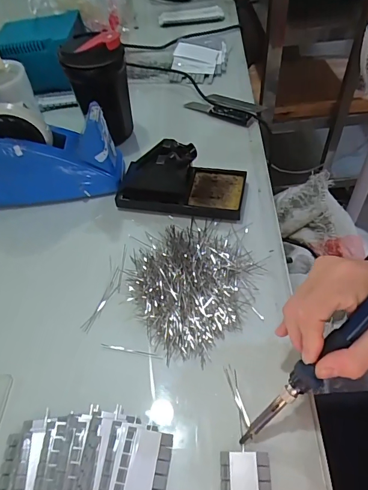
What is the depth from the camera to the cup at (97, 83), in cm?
54.6
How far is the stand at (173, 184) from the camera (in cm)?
48.1
